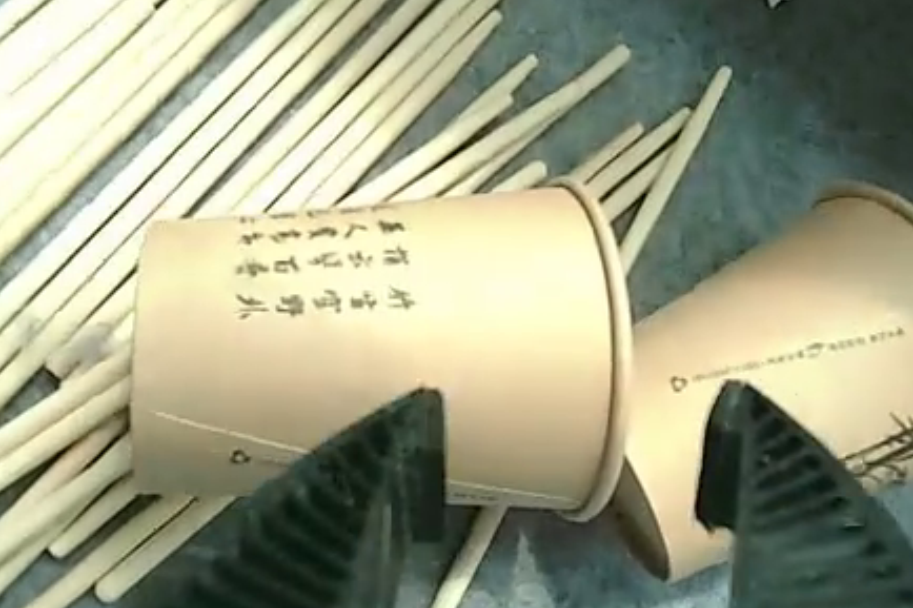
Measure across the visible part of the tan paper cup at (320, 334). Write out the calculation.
Actual span: about 9.3 cm
Edge pixels: (135, 323), (630, 354)
Span in pixels = sqrt((630 - 135)^2 + (354 - 323)^2) = 496 px
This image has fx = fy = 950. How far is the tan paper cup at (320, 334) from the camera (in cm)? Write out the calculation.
Depth = focal length * actual span / span in pixels = 950 * 9.3 / 496 = 17.8 cm
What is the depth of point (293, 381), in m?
0.175
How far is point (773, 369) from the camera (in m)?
0.198
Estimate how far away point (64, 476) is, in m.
0.207
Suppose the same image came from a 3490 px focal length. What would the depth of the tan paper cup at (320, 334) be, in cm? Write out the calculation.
Depth = focal length * actual span / span in pixels = 3490 * 9.3 / 496 = 65.4 cm
